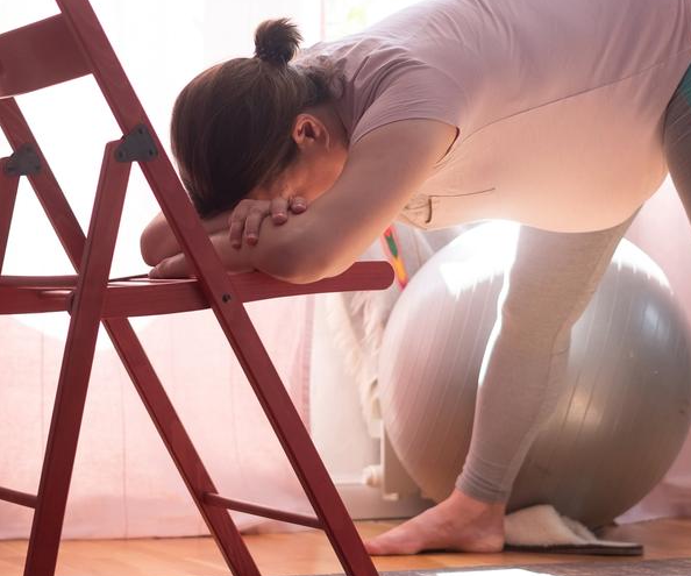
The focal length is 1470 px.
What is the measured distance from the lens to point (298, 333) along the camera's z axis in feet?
9.52

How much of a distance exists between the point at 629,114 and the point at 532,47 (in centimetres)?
20

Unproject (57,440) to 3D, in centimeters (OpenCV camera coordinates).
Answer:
(-32, 17, 162)

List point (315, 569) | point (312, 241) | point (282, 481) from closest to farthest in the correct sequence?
point (312, 241) < point (315, 569) < point (282, 481)

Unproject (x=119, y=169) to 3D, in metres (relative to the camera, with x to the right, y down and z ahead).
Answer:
(-0.26, -0.13, 1.65)

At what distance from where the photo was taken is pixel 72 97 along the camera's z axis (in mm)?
2714

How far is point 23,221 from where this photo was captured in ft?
8.82

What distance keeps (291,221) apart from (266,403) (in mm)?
236

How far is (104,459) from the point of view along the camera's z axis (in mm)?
2724

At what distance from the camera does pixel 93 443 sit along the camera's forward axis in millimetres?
2721

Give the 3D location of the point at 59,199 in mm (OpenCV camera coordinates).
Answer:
(-373, -115, 1903)

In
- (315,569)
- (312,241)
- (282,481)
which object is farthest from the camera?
(282,481)

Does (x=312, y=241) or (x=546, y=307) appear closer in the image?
(x=312, y=241)

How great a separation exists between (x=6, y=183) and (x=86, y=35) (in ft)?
1.23

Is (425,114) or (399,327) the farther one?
(399,327)

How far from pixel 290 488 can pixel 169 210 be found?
4.30 feet

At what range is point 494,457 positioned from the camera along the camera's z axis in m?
2.52

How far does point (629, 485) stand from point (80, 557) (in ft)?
3.25

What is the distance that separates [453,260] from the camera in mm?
2770

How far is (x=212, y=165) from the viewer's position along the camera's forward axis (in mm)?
1760

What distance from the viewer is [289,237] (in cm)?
162

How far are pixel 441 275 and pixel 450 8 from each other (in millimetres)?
990
